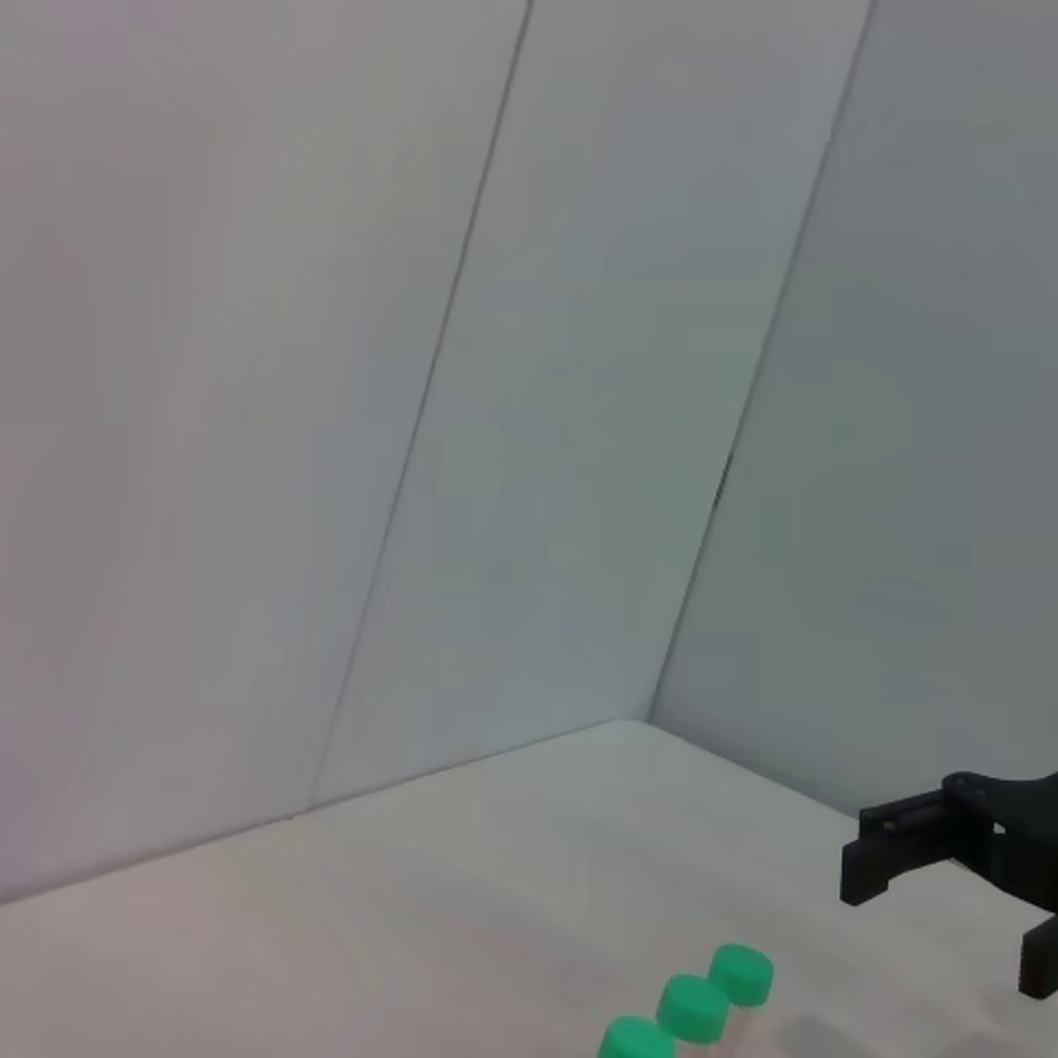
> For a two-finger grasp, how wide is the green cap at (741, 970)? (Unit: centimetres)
1.9
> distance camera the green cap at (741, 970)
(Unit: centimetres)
43.8
